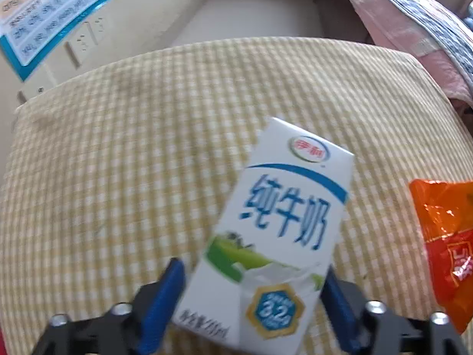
Q1. What's the minimum gripper opening that fits around the white milk carton?
(1) 0.9 in
(2) 2.0 in
(3) 1.4 in
A1. 2

Q2. What depth does the camera see the white milk carton at?
(1) 3.4 in
(2) 2.0 in
A2. 1

